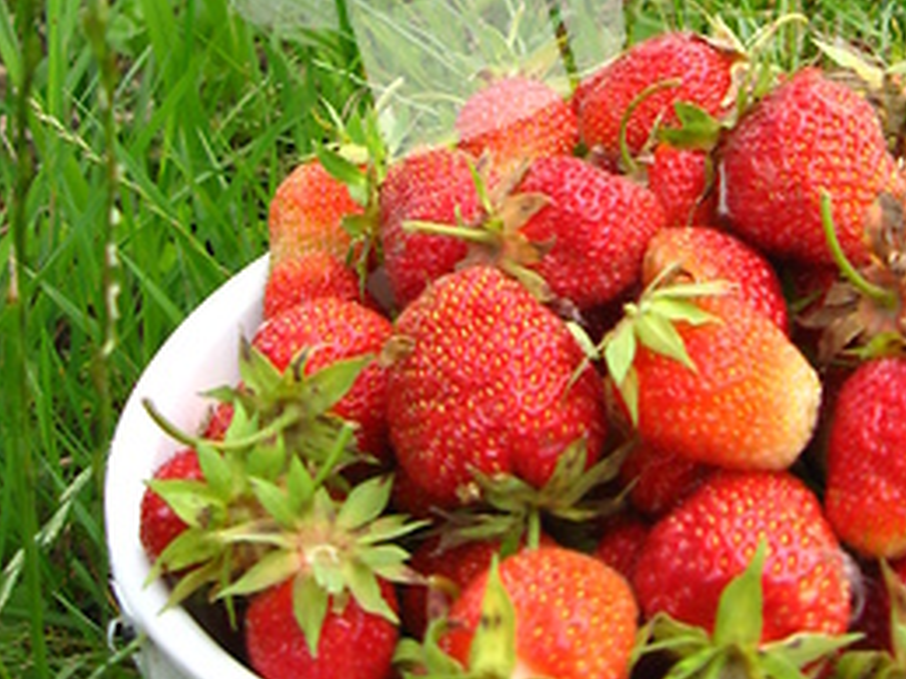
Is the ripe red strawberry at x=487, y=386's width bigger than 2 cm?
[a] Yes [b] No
a
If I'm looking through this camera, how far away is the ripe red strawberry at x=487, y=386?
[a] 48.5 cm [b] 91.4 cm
a
